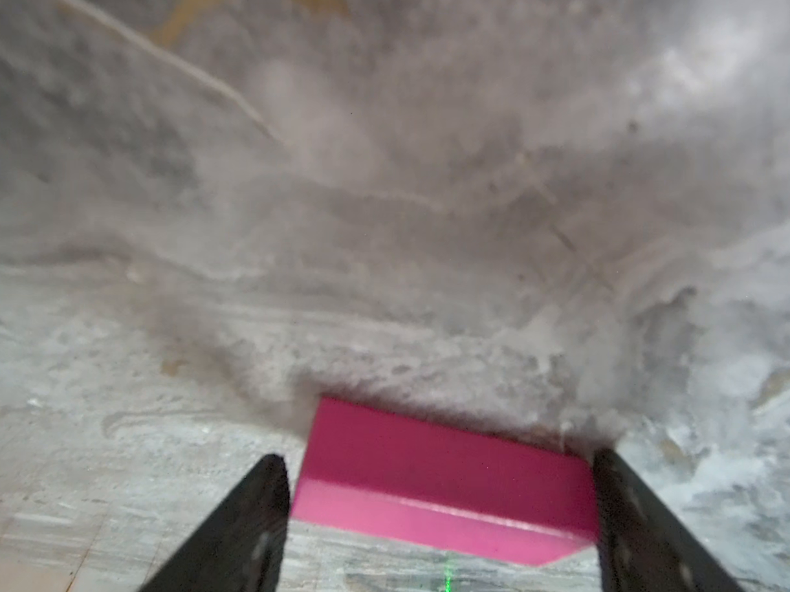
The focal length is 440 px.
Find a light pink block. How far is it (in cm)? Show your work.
Pixel: (396, 477)
Edge pixels: (305, 456), (598, 527)
Size in the image = √((598 - 305)² + (527 - 456)²) = 301 px
True size ≈ 5.9 cm
Distance = focal length × true size / size in the image = 440 × 5.9 / 301 = 8.6 cm
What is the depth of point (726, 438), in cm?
8.3
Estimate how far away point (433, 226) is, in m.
0.053
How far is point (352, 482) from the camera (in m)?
0.079
